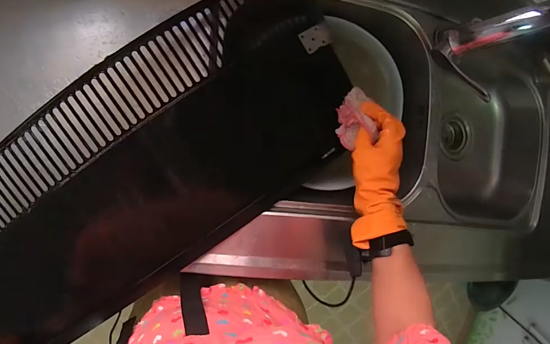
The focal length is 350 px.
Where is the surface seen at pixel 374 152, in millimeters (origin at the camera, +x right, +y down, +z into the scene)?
(141, -29, 473)

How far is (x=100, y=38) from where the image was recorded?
0.457 m

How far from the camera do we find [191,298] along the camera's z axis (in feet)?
1.559

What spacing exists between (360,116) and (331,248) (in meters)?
0.246

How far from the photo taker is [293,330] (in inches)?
12.11

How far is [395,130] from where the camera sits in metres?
0.467

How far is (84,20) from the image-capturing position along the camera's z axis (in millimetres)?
449

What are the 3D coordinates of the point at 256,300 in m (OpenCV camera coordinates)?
(-0.024, 0.196, 0.508)

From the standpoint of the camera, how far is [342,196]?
568 mm

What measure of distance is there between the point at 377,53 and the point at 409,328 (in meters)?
0.467

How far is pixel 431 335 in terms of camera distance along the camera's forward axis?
30.0 centimetres

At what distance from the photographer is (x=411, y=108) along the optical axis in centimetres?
60.2

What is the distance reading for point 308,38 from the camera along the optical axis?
51.0 cm

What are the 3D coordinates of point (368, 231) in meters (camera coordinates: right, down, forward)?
(0.126, 0.074, 0.442)
